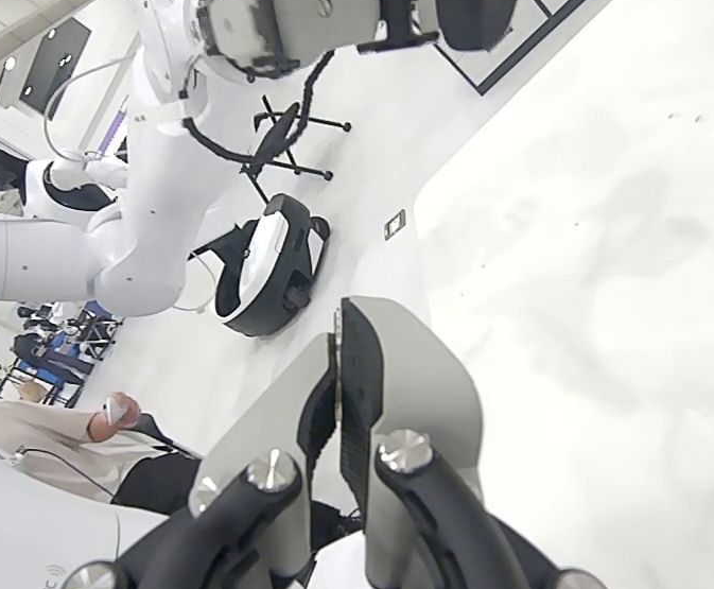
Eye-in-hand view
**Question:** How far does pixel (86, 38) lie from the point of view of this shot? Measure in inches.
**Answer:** 180.3

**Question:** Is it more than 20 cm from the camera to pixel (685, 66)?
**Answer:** Yes

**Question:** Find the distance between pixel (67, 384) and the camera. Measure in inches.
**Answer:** 154.5

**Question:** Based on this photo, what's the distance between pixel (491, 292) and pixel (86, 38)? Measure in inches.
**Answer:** 214.2

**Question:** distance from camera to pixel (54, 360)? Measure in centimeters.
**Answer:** 388.0

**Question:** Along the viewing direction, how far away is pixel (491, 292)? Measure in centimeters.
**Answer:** 43.1

